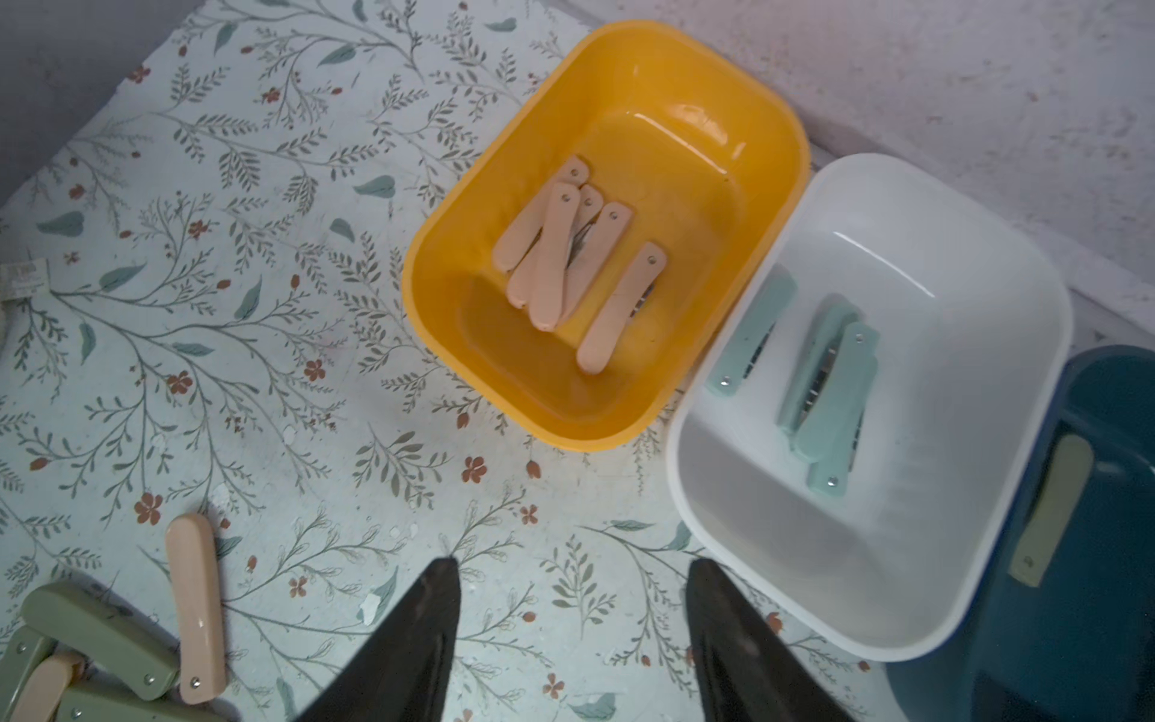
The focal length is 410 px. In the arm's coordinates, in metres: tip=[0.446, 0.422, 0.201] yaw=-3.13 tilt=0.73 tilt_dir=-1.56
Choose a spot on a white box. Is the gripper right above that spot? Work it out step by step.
White box: pixel (678, 476)
Going straight down, the gripper lands at: (572, 511)
Gap right in the image: about 0.055 m
Gap up in the image: about 0.023 m
Image right, in the arm's axes = (cos(yaw), sin(yaw)) = (cos(-3.13), sin(-3.13)) = (-1.000, -0.012)
Image up, in the arm's axes = (-sin(yaw), cos(yaw)) = (0.012, -1.000)
Move = gap right * image right + gap up * image up = 0.055 * (-1.000, -0.012) + 0.023 * (0.012, -1.000) = (-0.055, -0.024) m
Target = tip + move = (0.446, 0.422) + (-0.055, -0.024) = (0.391, 0.398) m
Distance to move = sqrt((-0.055)^2 + (-0.024)^2) = 0.060 m
Lined up (within 0.02 m)? 0.060 >= 0.02, so no
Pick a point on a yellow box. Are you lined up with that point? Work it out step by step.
Yellow box: pixel (414, 293)
Going straight down, the gripper lands at: (572, 511)
Gap right in the image: about -0.090 m
Gap up in the image: about 0.114 m
Image right, in the arm's axes = (cos(yaw), sin(yaw)) = (cos(-3.13), sin(-3.13)) = (-1.000, -0.012)
Image up, in the arm's axes = (-sin(yaw), cos(yaw)) = (0.012, -1.000)
Move = gap right * image right + gap up * image up = -0.090 * (-1.000, -0.012) + 0.114 * (0.012, -1.000) = (0.091, -0.113) m
Target = tip + move = (0.446, 0.422) + (0.091, -0.113) = (0.537, 0.309) m
Distance to move = sqrt(0.091^2 + (-0.113)^2) = 0.145 m
Lined up (within 0.02 m)? 0.145 >= 0.02, so no
